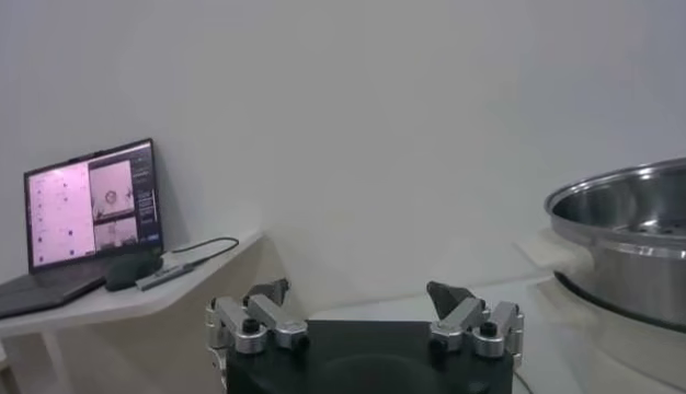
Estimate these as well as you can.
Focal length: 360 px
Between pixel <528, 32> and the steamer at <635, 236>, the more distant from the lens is pixel <528, 32>.
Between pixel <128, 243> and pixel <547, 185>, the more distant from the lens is pixel <128, 243>.
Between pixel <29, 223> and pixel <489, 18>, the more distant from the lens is pixel <29, 223>.
